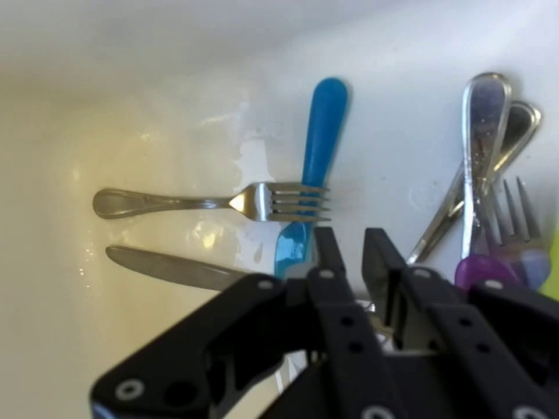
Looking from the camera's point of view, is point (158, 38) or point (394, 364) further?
point (158, 38)

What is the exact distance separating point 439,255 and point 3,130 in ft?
1.046

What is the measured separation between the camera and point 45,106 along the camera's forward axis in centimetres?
33.7

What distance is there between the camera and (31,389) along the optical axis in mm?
326

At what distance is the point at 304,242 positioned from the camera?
28.4 cm

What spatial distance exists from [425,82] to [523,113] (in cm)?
5.3

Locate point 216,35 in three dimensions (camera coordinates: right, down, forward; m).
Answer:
(-0.042, -0.118, 0.288)

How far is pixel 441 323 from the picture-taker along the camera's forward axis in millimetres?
98

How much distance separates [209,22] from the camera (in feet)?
0.898

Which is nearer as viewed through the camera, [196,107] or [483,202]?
[483,202]

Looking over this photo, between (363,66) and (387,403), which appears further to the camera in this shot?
(363,66)

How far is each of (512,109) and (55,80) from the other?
1.005 feet

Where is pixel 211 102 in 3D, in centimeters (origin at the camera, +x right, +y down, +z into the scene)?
(-4.9, -7.6, 30.3)

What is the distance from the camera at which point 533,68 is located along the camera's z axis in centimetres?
22.3

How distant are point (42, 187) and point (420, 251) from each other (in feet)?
0.978

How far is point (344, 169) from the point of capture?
269mm

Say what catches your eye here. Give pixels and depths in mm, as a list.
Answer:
- white sink (3,244): 321 mm
- silver knife (172,267): 332 mm
- silver fork (253,202): 297 mm
- purple handle (483,270): 229 mm
- blue-handled knife (324,128): 267 mm

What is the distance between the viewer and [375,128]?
25.9 cm
